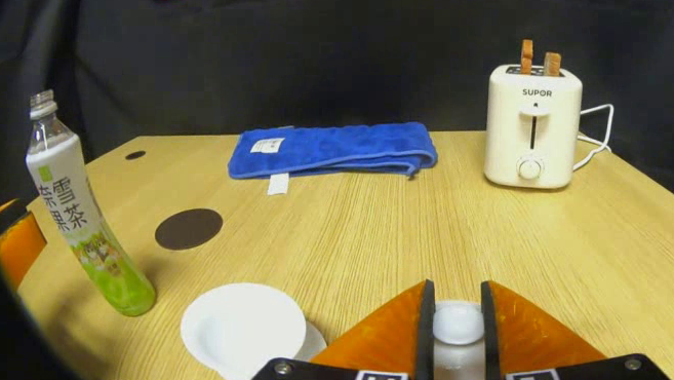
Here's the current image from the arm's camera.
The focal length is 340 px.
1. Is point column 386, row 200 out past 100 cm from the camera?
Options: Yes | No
No
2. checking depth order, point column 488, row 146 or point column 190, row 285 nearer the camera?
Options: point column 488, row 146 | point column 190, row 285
point column 190, row 285
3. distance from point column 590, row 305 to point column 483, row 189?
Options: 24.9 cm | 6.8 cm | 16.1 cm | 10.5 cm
24.9 cm
